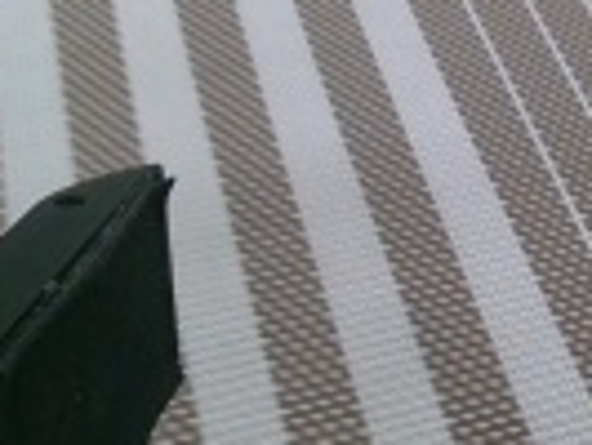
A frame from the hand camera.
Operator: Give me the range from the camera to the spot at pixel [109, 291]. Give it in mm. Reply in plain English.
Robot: The range from the camera to the spot at pixel [109, 291] is 86 millimeters.
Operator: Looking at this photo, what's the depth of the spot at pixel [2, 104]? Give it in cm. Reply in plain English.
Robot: The camera is separated from the spot at pixel [2, 104] by 17.7 centimeters.
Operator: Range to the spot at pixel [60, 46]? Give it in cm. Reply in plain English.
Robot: Relative to the camera, the spot at pixel [60, 46] sits at a depth of 18.5 centimeters.
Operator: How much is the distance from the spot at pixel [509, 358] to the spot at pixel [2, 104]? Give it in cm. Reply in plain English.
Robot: The direct distance between the spot at pixel [509, 358] and the spot at pixel [2, 104] works out to 9.8 centimeters.
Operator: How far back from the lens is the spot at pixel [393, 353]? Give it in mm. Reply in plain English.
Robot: From the lens, the spot at pixel [393, 353] is about 148 millimeters away.
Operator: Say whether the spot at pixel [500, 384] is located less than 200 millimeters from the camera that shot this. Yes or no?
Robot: Yes.
